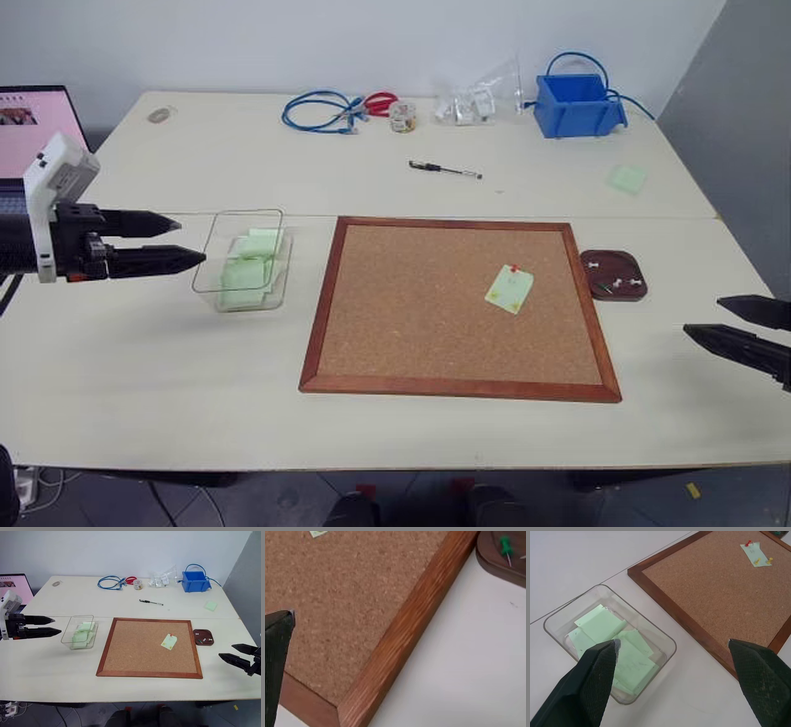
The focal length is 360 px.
Q1. the depth at point (379,687)?
A1. The camera is 225 millimeters from point (379,687).

Q2. How much distance separates the camera from point (419,688)?
A2. Its depth is about 234 millimeters.

Q3. what depth is point (272,658) at
A3. I'd estimate 85 millimeters.

